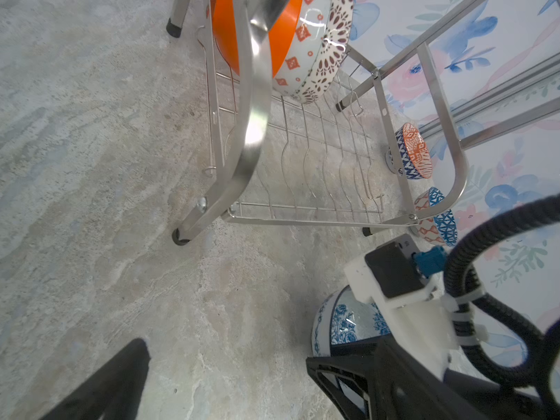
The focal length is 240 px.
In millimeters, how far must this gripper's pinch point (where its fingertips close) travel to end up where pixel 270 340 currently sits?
168

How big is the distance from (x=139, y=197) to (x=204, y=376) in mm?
155

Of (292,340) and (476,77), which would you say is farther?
(476,77)

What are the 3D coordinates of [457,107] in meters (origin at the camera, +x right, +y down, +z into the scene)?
(0.504, -0.273, 0.720)

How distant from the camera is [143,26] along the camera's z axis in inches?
9.75

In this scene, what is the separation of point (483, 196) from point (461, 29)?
396 millimetres

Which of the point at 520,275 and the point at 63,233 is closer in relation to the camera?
the point at 63,233

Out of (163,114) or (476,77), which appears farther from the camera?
(476,77)

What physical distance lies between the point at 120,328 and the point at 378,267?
19.2 centimetres

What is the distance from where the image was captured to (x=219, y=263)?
0.231 meters

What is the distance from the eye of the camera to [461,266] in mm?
134

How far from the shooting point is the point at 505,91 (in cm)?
64.9

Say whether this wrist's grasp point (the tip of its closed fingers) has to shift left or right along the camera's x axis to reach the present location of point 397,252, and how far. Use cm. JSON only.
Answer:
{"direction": "right", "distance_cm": 8.3}

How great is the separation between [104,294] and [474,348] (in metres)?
0.249

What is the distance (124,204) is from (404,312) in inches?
8.91

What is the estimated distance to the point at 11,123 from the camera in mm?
157

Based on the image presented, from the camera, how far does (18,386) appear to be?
12.7 centimetres

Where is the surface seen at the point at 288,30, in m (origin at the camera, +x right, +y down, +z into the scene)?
(0.006, -0.136, 0.195)

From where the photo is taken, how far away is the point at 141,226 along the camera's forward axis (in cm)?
19.4

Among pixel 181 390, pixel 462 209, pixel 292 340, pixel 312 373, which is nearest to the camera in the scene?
pixel 181 390

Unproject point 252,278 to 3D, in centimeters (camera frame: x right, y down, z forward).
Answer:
(-3.0, 6.8, 25.0)

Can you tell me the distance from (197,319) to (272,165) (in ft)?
0.640

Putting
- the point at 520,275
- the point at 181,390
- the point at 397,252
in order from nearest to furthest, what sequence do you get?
the point at 397,252
the point at 181,390
the point at 520,275

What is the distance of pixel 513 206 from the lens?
0.636m

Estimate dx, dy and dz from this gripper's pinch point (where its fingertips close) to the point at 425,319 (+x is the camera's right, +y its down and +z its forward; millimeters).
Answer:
(104, 15, 70)

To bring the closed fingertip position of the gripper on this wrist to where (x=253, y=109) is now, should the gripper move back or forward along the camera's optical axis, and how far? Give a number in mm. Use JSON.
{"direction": "forward", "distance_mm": 20}

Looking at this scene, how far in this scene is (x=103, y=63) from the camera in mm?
210
